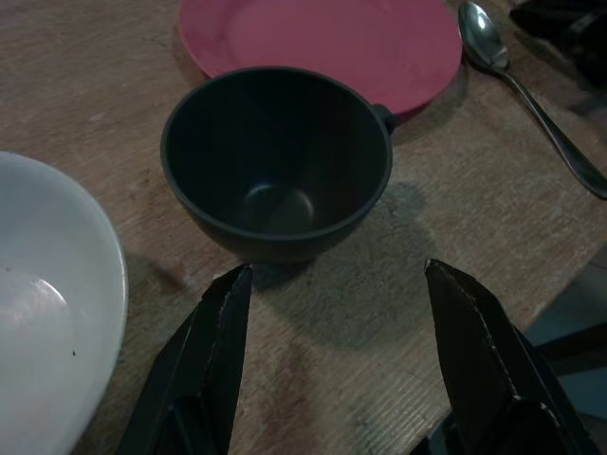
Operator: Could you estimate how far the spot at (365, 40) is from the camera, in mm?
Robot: Approximately 311 millimetres.
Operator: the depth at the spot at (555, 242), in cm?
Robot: 23.5 centimetres.
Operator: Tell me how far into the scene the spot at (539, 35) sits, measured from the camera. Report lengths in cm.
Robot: Close to 32.9 centimetres.
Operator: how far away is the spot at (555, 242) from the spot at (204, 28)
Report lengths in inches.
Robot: About 11.1 inches, straight-line.
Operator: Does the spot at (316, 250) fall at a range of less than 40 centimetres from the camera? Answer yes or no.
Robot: yes
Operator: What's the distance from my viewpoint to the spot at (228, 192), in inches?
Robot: Estimated at 8.0 inches.
